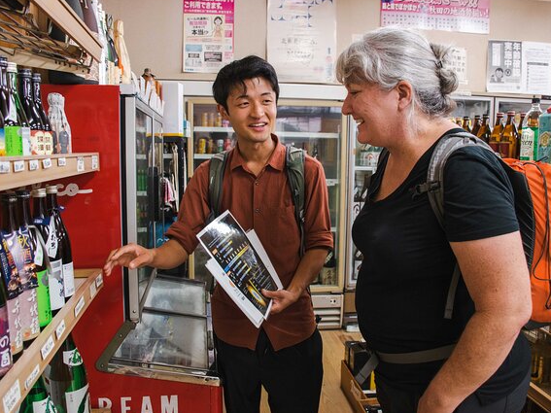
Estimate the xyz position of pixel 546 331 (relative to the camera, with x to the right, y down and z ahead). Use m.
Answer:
(1.32, 0.61, 2.21)

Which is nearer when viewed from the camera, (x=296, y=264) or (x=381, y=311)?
(x=381, y=311)

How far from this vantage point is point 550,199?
4.61 feet

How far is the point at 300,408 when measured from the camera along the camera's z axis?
183cm

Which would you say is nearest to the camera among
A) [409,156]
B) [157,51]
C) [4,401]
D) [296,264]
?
[4,401]

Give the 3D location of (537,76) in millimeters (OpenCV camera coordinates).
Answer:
(2803, -1391, 4840)

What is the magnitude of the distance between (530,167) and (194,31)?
363 centimetres

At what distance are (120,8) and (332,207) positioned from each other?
279cm

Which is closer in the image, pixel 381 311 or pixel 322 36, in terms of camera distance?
pixel 381 311

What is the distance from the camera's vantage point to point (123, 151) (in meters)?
1.71

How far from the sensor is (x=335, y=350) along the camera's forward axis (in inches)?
154

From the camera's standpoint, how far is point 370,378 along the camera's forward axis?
2.87 meters

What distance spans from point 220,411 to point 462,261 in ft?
4.00

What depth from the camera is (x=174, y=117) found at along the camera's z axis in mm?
3531

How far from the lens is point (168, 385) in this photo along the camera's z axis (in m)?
1.80

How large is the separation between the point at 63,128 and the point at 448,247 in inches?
50.6

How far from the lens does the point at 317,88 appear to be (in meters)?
4.33

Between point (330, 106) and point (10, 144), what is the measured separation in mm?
3589

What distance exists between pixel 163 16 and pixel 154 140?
2195mm

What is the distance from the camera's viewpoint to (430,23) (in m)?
4.71

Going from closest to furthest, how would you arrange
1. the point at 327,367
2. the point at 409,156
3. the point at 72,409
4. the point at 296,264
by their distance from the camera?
the point at 409,156
the point at 72,409
the point at 296,264
the point at 327,367

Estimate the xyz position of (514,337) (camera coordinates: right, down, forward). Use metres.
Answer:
(0.54, 0.30, 1.03)
